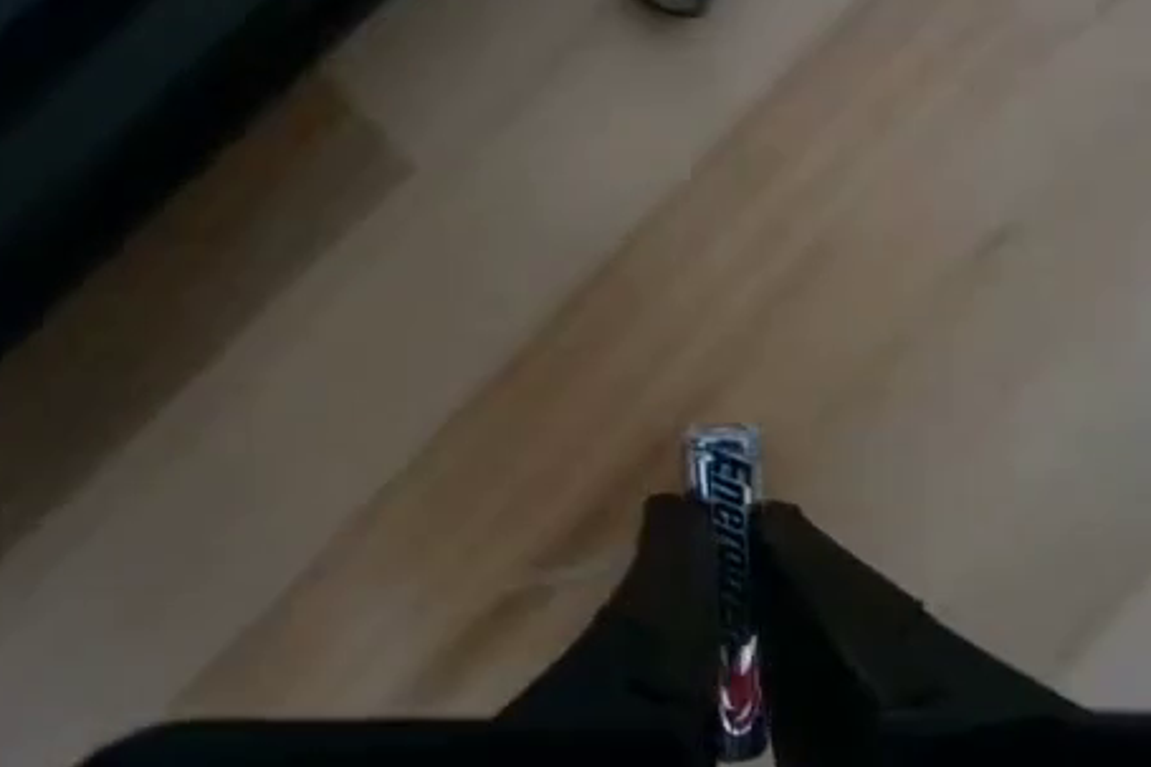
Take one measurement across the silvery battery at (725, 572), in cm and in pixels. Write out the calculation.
Actual span ≈ 3.9 cm
Edge pixels: (722, 426), (729, 760)
Span in the image = √((729 − 722)² + (760 − 426)²) = 334 px
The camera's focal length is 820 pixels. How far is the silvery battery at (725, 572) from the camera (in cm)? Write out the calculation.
Depth = focal length × actual span / span in the image = 820 × 3.9 / 334 = 9.6 cm
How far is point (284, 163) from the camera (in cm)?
8.1
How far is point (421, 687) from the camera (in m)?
0.091
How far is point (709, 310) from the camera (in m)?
0.090
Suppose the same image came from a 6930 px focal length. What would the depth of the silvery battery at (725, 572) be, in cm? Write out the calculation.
Depth = focal length × actual span / span in the image = 6930 × 3.9 / 334 = 80.9 cm
